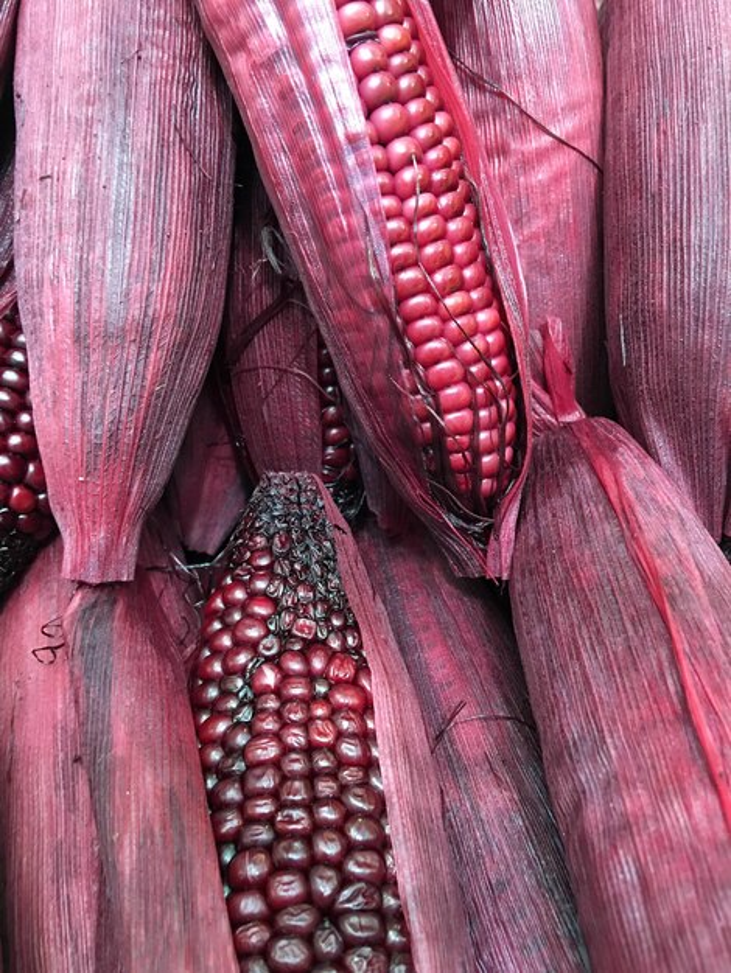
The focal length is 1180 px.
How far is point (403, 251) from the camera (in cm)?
28.3
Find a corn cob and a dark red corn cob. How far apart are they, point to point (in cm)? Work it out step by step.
Corn cob: at (282, 358), depth ≈ 33.3 cm
Dark red corn cob: at (296, 751), depth ≈ 27.9 cm
Offset across the image ≈ 9.9 cm
Depth offset = 33.3 - 27.9 = 5.4 cm
Straight-line distance = √(offset across the image² + depth offset²) = √(9.9² + 5.4²) = 11.3 cm
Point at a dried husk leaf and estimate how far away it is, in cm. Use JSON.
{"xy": [366, 636], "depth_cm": 29.7}
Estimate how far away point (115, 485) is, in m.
0.299
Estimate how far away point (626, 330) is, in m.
0.325
